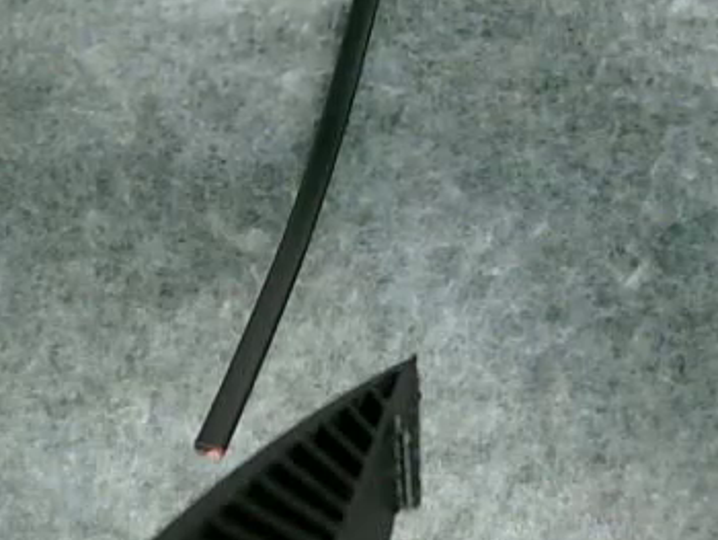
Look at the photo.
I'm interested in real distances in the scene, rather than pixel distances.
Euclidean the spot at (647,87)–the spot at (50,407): 0.144 m
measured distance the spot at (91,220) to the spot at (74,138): 0.018 m
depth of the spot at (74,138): 0.209 m
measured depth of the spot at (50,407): 0.210 m
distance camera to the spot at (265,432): 0.200 m
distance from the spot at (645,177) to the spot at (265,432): 0.096 m
